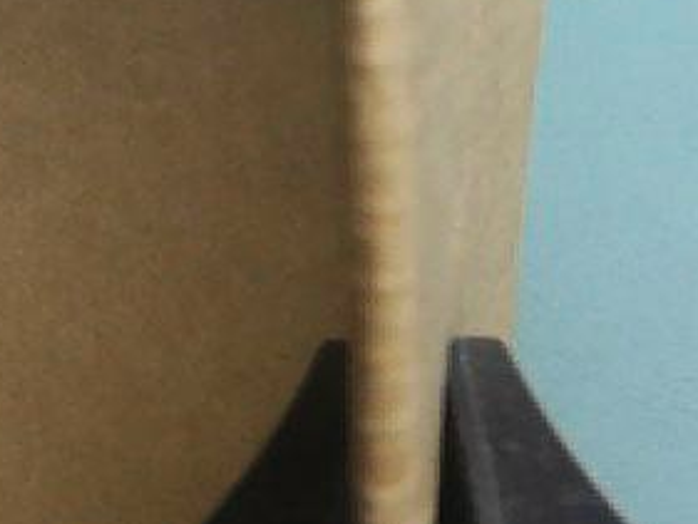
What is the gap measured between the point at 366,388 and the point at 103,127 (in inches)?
3.56

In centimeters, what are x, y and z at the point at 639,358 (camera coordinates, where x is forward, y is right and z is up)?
(39.5, 9.3, -3.1)

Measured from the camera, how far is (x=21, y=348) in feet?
0.594

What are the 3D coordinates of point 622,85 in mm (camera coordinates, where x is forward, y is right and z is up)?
(419, 95, 61)

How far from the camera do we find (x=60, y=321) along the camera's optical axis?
0.178m

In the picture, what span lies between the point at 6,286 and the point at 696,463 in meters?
0.266

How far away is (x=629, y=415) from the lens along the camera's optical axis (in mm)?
391

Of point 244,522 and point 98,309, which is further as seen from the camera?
point 98,309

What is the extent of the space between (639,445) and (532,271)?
63mm

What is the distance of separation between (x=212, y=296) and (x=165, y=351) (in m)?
0.011

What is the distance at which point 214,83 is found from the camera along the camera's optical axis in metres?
0.161

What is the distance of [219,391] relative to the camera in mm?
178

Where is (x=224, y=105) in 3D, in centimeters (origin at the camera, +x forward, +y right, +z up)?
(16.2, -1.6, 2.1)

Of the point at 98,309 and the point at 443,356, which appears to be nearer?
the point at 443,356

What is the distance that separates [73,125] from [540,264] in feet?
0.846

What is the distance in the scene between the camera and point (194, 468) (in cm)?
18.4

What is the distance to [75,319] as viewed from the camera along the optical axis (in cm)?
17.7

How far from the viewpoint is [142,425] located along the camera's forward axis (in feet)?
0.598

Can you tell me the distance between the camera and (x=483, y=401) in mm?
106

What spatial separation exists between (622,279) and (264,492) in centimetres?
32.5
